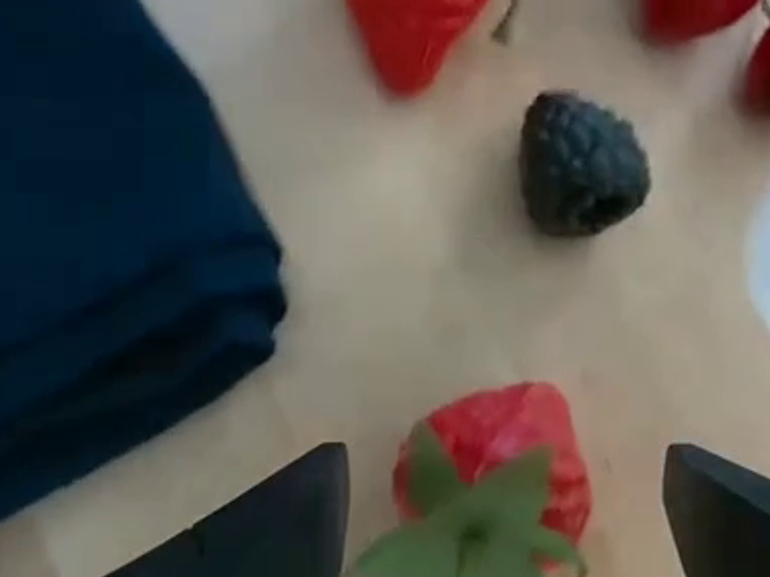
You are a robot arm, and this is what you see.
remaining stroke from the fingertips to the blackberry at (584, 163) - 2.2 cm
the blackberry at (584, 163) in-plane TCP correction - right: 1.0 cm; up: 4.8 cm
